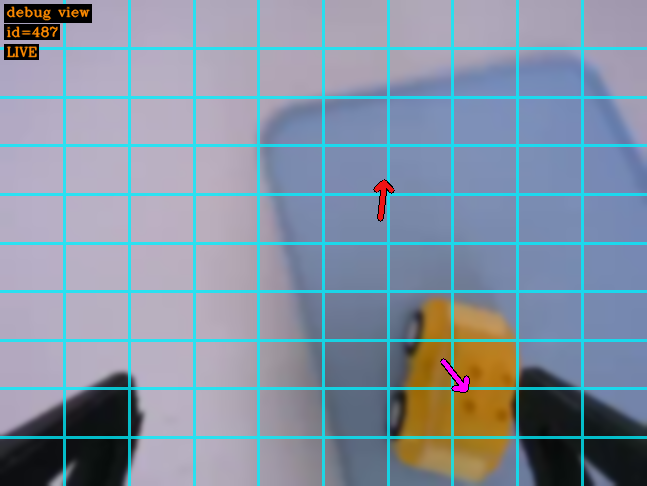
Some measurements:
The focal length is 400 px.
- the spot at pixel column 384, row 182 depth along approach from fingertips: 201 mm
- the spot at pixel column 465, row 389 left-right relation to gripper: right
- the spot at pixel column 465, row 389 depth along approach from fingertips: 73 mm
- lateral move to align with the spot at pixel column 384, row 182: 40 mm to the right
